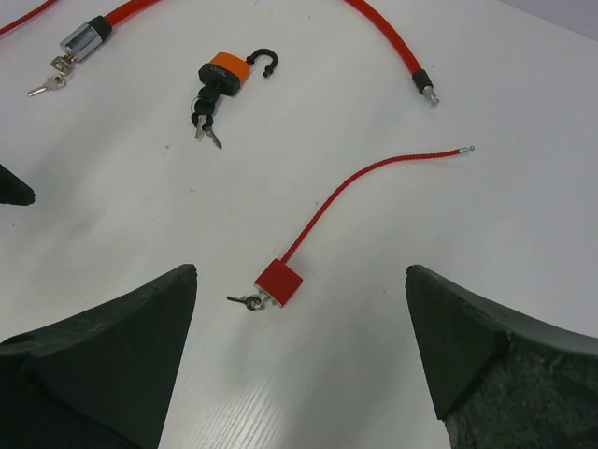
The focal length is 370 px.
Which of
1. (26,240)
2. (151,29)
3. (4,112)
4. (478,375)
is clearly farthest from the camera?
(151,29)

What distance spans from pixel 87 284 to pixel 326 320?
0.737ft

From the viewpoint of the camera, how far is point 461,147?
409mm

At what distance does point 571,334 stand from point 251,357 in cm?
27.6

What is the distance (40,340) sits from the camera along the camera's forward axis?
72 mm

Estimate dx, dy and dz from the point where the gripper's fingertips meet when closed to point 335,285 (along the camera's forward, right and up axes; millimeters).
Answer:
(196, 32, -35)

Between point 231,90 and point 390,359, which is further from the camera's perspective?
point 231,90

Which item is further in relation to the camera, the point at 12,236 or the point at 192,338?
the point at 12,236

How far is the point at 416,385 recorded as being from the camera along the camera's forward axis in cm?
31.6

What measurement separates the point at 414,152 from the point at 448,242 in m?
0.107

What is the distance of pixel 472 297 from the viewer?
0.349 ft

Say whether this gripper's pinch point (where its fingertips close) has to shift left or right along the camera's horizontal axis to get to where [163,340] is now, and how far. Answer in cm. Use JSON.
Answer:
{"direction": "left", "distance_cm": 4.3}

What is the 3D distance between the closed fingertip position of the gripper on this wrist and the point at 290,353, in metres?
0.196

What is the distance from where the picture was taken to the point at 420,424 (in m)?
0.305

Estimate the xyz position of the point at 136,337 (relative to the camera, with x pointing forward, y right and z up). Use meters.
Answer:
(0.097, -0.044, -0.029)

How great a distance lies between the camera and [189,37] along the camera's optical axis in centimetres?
45.4

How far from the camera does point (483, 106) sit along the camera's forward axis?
43.2 cm

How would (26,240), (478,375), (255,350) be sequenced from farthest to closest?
(26,240)
(255,350)
(478,375)

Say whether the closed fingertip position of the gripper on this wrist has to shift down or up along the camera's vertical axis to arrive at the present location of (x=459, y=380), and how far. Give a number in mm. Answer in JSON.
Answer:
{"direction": "down", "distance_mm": 23}

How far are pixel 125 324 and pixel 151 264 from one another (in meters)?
0.275

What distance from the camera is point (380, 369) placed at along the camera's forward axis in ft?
1.050

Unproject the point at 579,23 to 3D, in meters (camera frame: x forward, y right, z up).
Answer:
(0.475, 0.363, 0.268)

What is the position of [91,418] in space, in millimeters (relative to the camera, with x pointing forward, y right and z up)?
(77, -45, -40)

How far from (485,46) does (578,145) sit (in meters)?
0.170

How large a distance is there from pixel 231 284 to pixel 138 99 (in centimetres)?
24.5

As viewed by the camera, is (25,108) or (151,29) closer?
(25,108)

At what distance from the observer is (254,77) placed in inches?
17.11
